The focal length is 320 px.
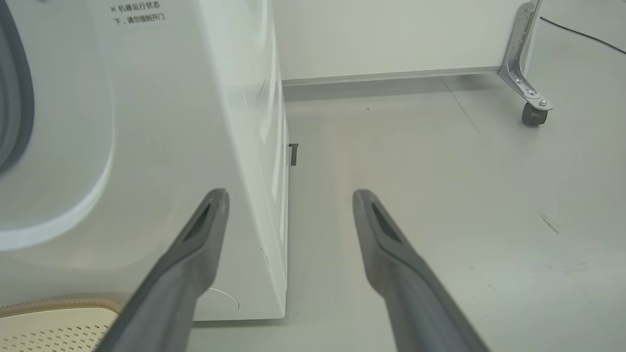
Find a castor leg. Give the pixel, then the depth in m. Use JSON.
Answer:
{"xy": [531, 99], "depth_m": 0.769}

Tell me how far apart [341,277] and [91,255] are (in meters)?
0.347

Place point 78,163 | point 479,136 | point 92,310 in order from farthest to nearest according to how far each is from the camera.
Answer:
point 479,136
point 92,310
point 78,163

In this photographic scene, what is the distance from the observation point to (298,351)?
0.427 m

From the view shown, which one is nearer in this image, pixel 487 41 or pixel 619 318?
pixel 619 318

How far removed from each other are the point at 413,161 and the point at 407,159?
0.53 inches

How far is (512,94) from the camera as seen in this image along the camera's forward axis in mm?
884

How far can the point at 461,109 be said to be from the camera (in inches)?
33.08

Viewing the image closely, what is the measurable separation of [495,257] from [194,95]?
1.743ft

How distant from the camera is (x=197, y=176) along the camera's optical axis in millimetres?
234

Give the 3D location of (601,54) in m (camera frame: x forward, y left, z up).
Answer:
(1.019, -0.874, 0.369)

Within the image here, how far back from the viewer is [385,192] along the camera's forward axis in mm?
643

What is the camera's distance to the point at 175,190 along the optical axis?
0.244 m

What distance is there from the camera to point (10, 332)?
13.09 inches

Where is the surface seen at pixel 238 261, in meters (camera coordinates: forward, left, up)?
(0.320, 0.076, -0.087)

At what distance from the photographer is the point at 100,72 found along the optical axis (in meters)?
0.187

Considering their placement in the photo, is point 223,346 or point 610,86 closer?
point 223,346

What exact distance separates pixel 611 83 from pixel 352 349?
998 millimetres
